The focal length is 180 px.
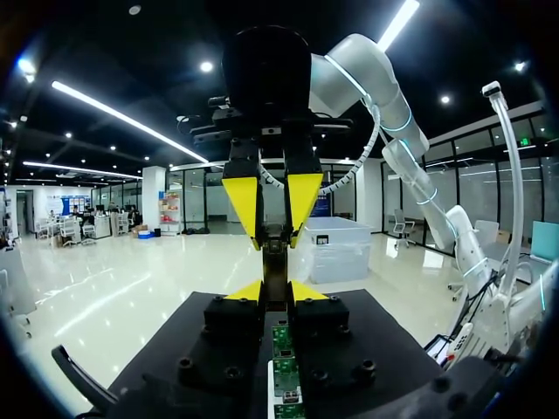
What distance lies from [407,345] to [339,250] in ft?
6.63

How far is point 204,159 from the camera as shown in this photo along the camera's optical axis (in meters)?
5.24

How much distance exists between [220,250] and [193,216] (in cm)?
221.8

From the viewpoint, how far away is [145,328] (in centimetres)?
110.0

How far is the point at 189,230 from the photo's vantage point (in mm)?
5363

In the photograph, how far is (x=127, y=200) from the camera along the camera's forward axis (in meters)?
5.17

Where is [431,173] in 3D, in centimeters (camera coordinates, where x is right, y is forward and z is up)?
(365.3, 327.4, 95.4)

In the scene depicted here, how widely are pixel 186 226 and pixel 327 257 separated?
4.93 metres

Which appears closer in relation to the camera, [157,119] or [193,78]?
[193,78]

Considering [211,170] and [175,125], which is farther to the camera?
[211,170]

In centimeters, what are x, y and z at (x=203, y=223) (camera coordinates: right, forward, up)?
(-250.7, 560.1, -36.7)

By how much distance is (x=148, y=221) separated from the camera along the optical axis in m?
4.81

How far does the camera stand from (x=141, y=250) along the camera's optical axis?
348.6 centimetres

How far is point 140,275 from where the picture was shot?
2.19 meters

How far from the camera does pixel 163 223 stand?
4902mm

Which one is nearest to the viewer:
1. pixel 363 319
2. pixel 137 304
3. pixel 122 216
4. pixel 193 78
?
pixel 363 319

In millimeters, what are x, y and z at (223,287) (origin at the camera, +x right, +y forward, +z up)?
(-769, 2209, -994)

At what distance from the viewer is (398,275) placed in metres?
2.24

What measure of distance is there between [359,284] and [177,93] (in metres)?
3.90

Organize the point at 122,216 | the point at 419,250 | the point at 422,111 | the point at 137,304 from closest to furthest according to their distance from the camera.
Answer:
the point at 137,304 < the point at 422,111 < the point at 419,250 < the point at 122,216

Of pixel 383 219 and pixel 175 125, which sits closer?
pixel 175 125

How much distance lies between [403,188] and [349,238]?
144.91 inches

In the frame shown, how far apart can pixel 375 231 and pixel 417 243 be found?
159.9 centimetres
